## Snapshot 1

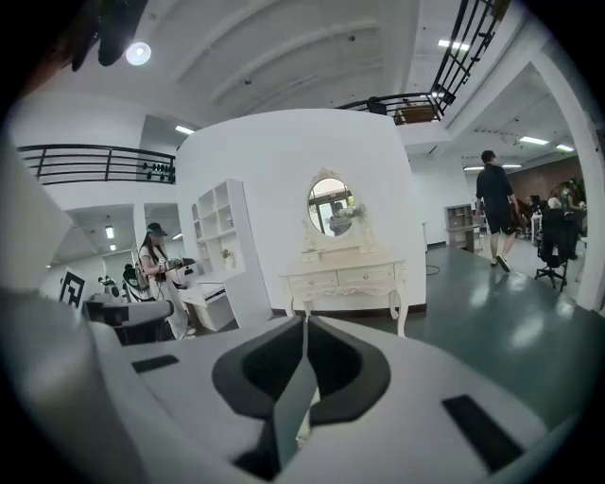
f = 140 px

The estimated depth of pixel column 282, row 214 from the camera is 5.2 ft.
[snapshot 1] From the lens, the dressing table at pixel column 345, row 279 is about 3.3 ft away.
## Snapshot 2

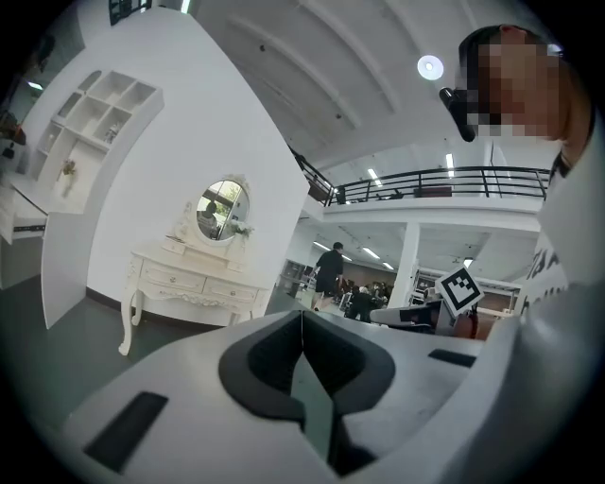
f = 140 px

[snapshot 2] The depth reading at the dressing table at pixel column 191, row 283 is 2.5 ft.
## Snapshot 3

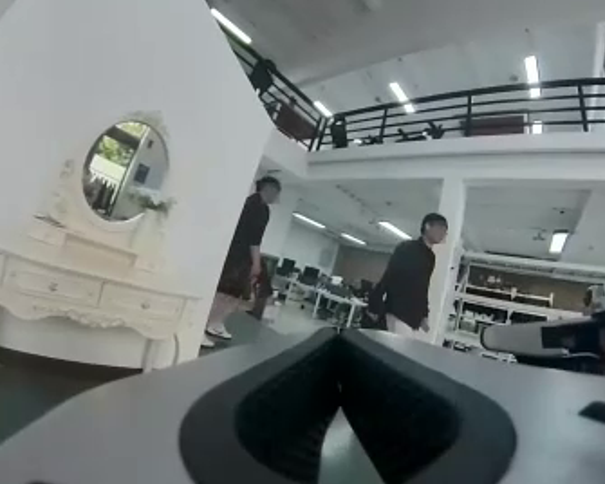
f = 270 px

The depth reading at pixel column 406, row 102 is 12.0 ft.
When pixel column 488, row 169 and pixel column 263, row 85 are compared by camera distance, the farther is pixel column 263, row 85.
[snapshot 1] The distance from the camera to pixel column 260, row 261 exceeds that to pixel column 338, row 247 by 1.6 ft.
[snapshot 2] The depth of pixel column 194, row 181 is 3.3 ft.
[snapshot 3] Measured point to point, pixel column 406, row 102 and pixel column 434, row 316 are 10.4 ft apart.
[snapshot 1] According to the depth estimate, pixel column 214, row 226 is 6.2 ft from the camera.
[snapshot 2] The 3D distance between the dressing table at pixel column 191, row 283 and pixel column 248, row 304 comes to 1.4 ft.
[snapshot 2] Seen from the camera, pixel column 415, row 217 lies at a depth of 7.4 ft.
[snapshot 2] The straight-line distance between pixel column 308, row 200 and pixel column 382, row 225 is 6.6 ft.
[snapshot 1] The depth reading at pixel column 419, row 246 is 3.7 ft.
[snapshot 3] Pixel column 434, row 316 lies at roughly 8.2 ft from the camera.
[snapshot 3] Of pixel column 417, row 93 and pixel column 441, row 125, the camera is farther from pixel column 417, row 93.
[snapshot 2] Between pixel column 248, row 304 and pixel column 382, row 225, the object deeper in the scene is pixel column 382, row 225.
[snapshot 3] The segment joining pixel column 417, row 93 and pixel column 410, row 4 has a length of 8.5 ft.
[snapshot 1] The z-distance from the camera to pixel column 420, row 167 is 9.9 ft.
